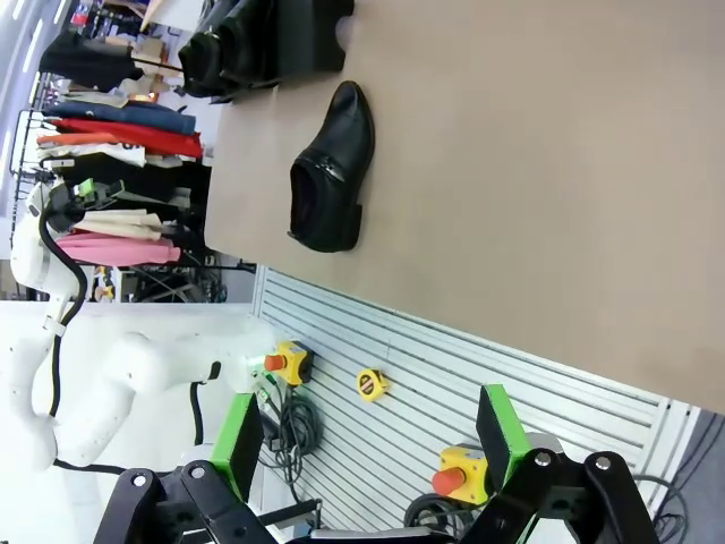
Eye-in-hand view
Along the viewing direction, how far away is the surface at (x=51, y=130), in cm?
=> ~130.1 centimetres.
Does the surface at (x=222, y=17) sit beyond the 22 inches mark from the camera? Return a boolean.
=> True
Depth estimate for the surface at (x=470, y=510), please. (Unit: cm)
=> ~59.2 centimetres.
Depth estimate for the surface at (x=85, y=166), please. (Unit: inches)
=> ~55.7 inches.
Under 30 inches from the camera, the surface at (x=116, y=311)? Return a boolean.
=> False
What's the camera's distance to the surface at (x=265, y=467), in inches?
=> ~42.1 inches.
